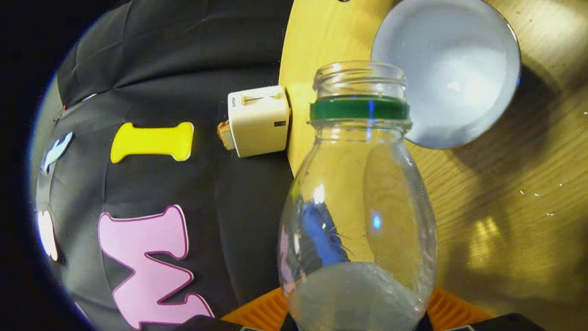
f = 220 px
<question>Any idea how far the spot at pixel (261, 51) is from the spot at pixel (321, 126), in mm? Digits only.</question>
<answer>735</answer>
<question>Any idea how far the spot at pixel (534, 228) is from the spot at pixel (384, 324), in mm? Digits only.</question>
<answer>107</answer>
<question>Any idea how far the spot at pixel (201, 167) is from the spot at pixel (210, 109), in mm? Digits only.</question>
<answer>190</answer>
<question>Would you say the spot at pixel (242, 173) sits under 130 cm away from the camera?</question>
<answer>Yes.</answer>
